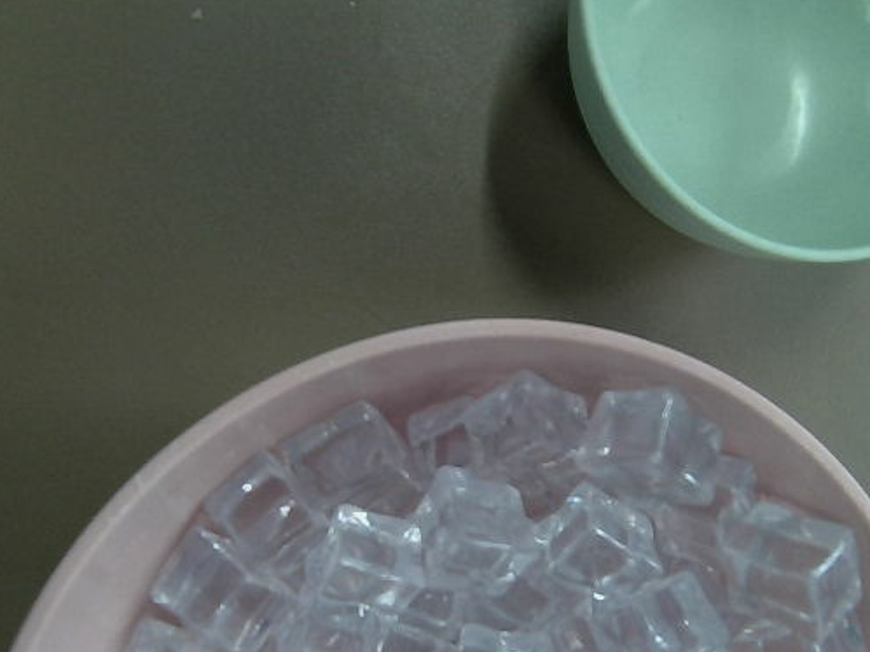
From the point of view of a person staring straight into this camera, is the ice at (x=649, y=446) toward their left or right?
Left.
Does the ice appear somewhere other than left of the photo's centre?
Yes.
